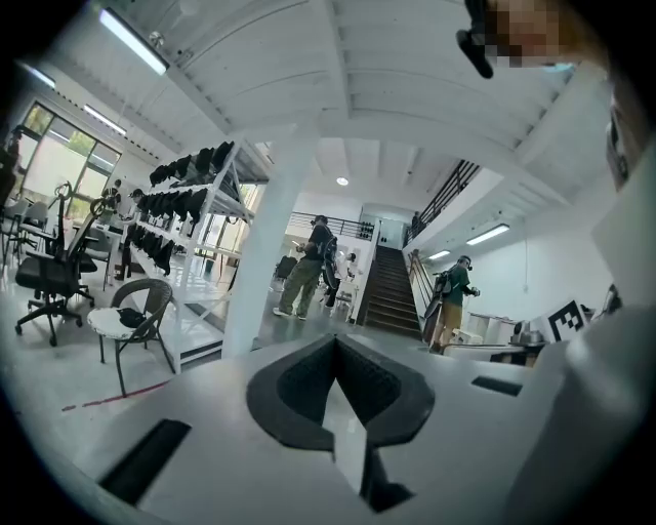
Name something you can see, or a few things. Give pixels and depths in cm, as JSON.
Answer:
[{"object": "staircase", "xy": [392, 291], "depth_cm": 387.6}, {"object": "pillar", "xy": [260, 256], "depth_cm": 121.5}]

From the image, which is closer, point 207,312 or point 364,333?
point 207,312

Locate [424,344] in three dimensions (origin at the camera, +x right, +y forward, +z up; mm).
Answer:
(1669, 2321, -1520)

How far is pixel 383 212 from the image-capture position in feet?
24.394

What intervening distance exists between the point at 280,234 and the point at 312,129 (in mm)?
1214

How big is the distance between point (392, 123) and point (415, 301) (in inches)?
149.73

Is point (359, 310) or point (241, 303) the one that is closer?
point (241, 303)

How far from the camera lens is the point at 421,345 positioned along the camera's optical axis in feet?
7.368

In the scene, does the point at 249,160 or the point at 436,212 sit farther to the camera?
the point at 436,212

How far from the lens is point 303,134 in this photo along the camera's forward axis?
1355mm

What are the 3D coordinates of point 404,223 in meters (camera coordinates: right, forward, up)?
(3.631, 7.201, 1.815)

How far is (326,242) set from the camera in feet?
7.245

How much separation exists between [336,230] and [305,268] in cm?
565.9

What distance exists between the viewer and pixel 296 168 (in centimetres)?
133.8

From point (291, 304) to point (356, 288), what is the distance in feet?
4.549

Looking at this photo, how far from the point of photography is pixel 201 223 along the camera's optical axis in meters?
0.815

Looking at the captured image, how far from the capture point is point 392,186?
703.9 cm

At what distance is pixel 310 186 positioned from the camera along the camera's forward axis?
7.806 metres
